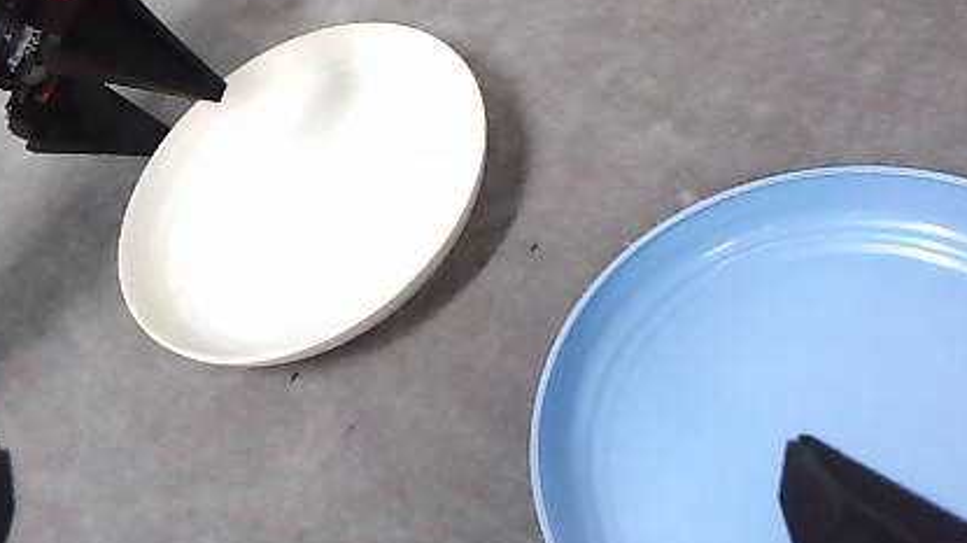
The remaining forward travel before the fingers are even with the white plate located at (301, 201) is 38.7 centimetres.
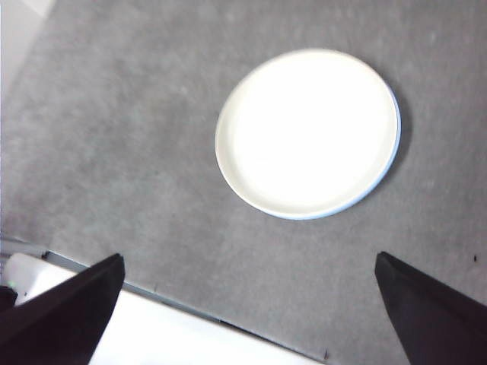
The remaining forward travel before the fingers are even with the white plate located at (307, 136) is 29.4 centimetres.
